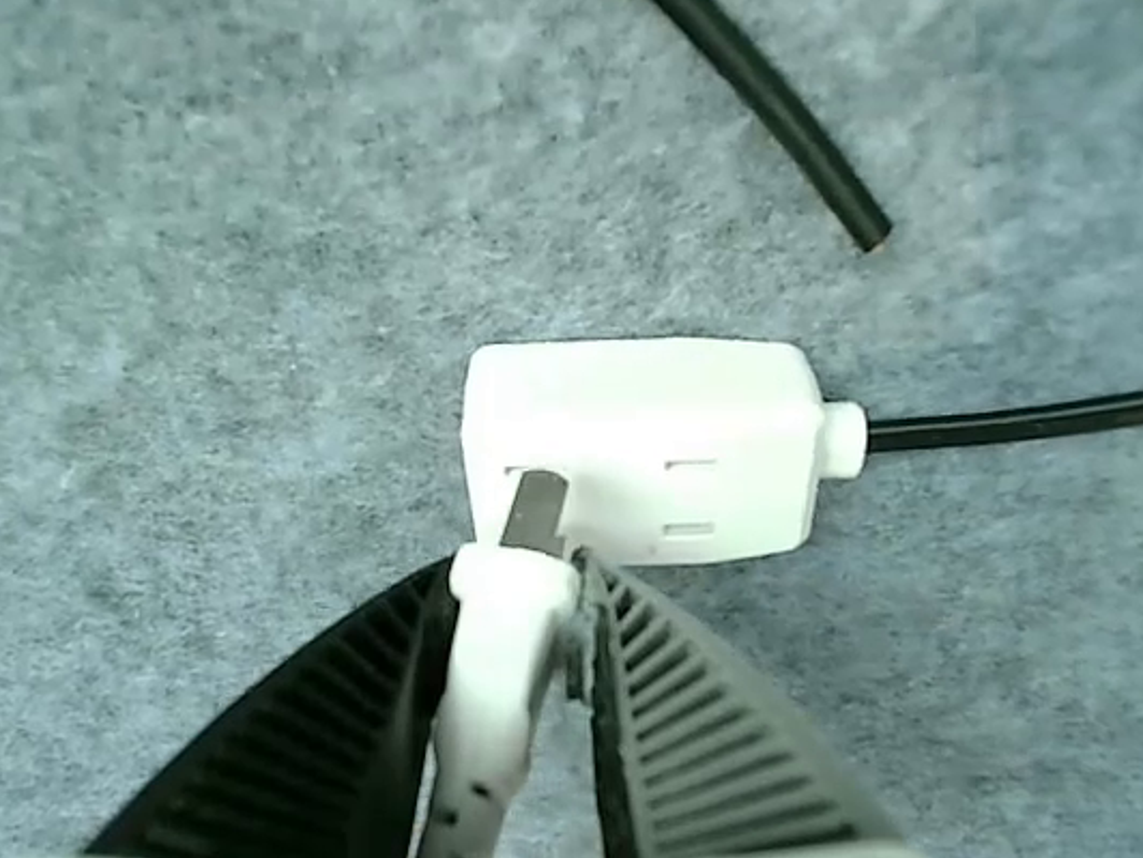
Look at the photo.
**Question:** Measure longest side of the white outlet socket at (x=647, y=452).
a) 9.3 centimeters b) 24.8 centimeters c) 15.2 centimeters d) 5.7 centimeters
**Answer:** d)

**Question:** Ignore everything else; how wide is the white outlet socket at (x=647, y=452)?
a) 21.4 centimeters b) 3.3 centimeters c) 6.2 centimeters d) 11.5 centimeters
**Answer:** b)

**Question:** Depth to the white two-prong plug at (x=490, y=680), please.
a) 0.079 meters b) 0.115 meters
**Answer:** b)

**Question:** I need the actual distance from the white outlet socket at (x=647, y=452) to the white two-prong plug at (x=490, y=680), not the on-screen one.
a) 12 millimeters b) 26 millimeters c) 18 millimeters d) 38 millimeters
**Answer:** d)

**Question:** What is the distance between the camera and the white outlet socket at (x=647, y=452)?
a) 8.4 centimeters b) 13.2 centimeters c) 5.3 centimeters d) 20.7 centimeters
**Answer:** b)

